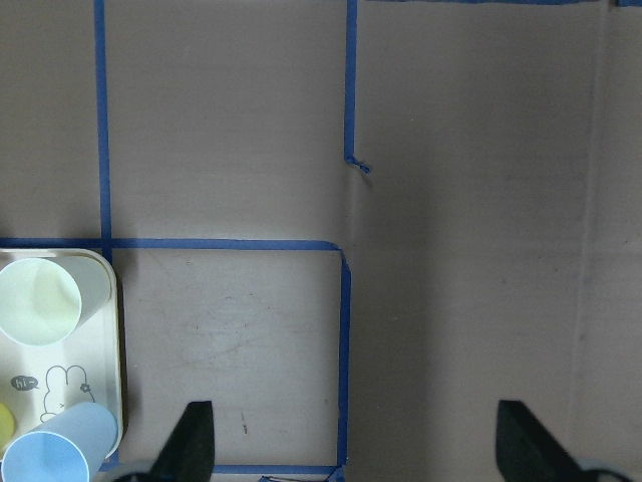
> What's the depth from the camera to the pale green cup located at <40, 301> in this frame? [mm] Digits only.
466
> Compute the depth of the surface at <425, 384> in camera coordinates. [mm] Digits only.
483
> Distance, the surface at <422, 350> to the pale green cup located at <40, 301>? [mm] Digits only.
391
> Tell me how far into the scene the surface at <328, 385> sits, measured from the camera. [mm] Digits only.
481
